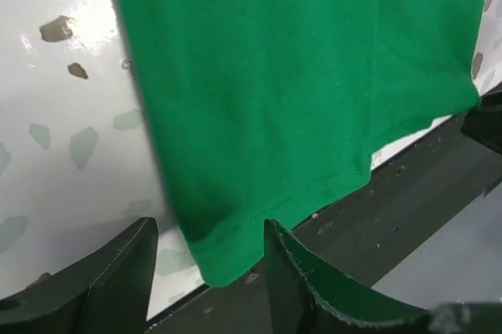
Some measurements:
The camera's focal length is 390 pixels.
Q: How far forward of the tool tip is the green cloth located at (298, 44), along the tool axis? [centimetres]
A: 5.2
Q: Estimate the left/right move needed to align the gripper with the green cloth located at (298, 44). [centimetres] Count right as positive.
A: 3.5
